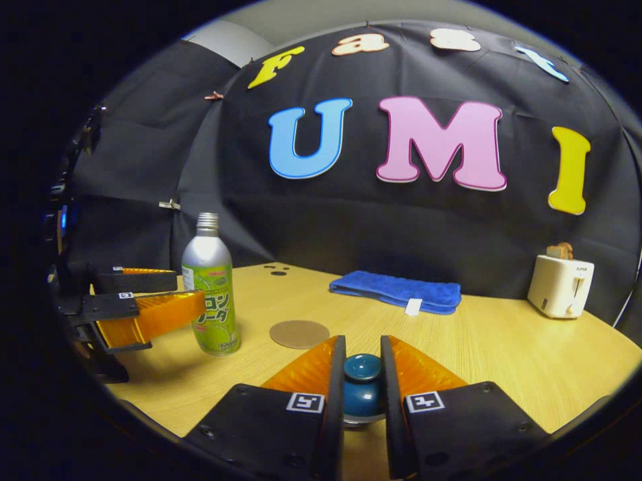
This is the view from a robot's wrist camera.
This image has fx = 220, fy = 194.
<question>I'm wondering how far the bottle @ [212, 294] is from the round brown coaster @ [298, 333].
(A) 17.7 cm (B) 8.4 cm</question>
<answer>A</answer>
<question>Is the camera closer to the spot at [378, 227] than to the wooden table @ [521, 354]?
(A) No (B) Yes</question>
<answer>A</answer>
<question>Is the bottle @ [212, 294] at a shallower depth than the blue teacup lid @ [361, 395]?
(A) No (B) Yes</question>
<answer>A</answer>
<question>camera to the spot at [261, 288] distance pls
(A) 166.5 cm (B) 33.0 cm (C) 56.6 cm (D) 97.1 cm</question>
<answer>C</answer>
<question>Please compute the straight-line distance between the blue teacup lid @ [361, 395] and the folded blue towel @ [394, 292].
(A) 30.4 cm (B) 49.8 cm</question>
<answer>B</answer>
<question>Depth estimate for the round brown coaster @ [298, 333], please.
(A) 32.6 cm (B) 21.6 cm (C) 14.3 cm</question>
<answer>A</answer>
<question>What's the depth of the folded blue towel @ [394, 292] in this frame?
(A) 54.0 cm (B) 161.9 cm (C) 280.5 cm (D) 93.5 cm</question>
<answer>A</answer>
<question>what depth is the spot at [274, 115] at
(A) 47.4 cm (B) 72.9 cm</question>
<answer>B</answer>
